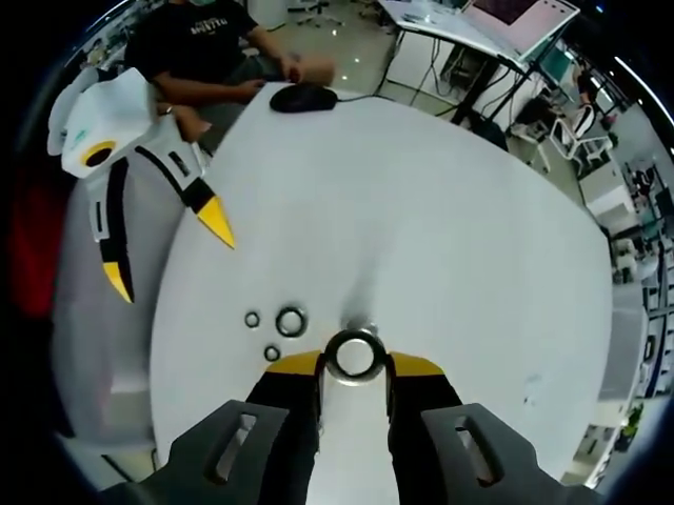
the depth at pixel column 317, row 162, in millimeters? 281mm.
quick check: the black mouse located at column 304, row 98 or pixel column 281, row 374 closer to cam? Pixel column 281, row 374.
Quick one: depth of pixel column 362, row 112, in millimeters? 317mm.
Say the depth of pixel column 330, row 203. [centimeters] 26.8cm.
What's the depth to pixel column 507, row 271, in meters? 0.276m.
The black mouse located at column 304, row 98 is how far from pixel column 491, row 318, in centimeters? 43.1cm.
